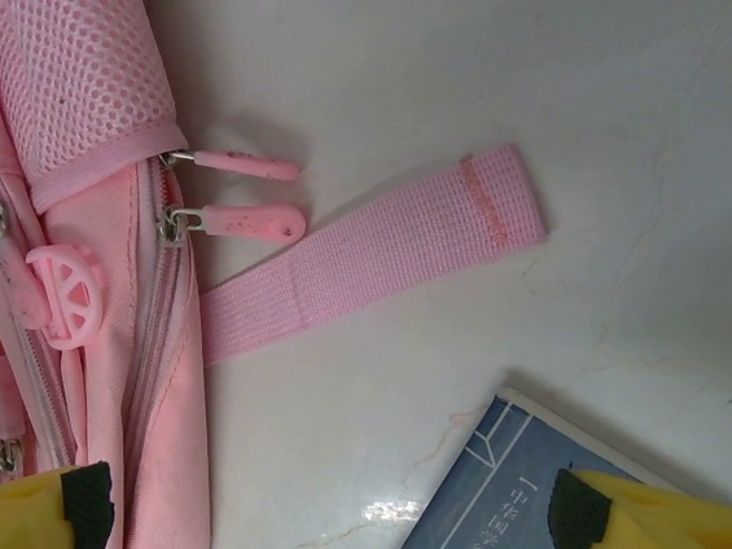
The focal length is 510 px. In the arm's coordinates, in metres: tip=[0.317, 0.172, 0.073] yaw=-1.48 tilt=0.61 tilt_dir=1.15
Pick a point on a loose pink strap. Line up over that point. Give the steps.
Loose pink strap: pixel (372, 266)
Spot straight below the gripper: (439, 397)
Error right in the image ≈ -0.022 m
Error up in the image ≈ 0.036 m
Image right, in the arm's axes = (cos(yaw), sin(yaw)) = (cos(-1.48), sin(-1.48)) = (0.091, -0.996)
Image up, in the arm's axes = (-sin(yaw), cos(yaw)) = (0.996, 0.091)
Move = error right × image right + error up × image up = -0.022 × (0.091, -0.996) + 0.036 × (0.996, 0.091) = (0.034, 0.025) m
New position = tip + move = (0.317, 0.172) + (0.034, 0.025) = (0.351, 0.197) m
Length of the move = √(0.034² + 0.025²) = 0.042 m
Lined up to begin with (within 0.02 m)? 0.042 ≥ 0.02, so no
